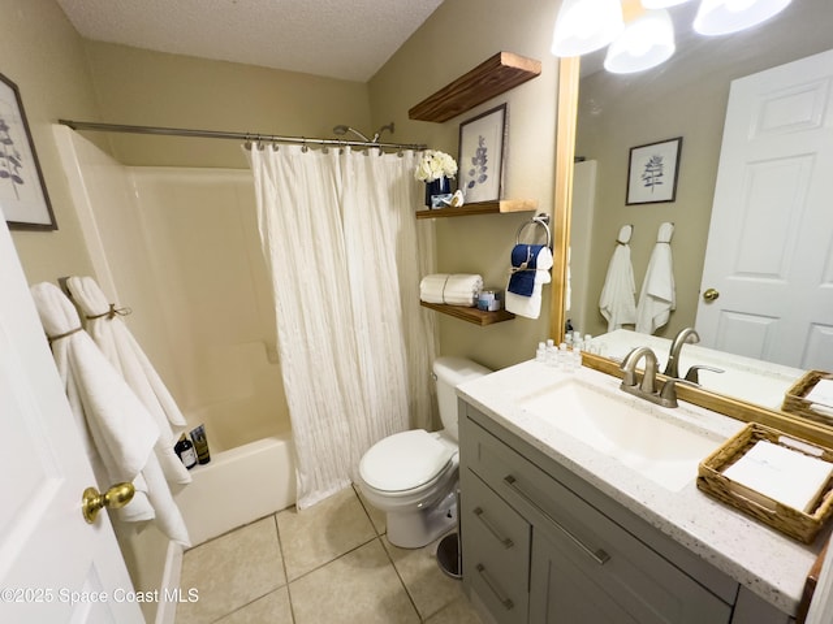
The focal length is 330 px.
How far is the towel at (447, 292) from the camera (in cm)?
156.2
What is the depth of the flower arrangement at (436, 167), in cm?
146.3
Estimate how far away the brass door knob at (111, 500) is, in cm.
63.8
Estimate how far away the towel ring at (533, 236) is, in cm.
122.5
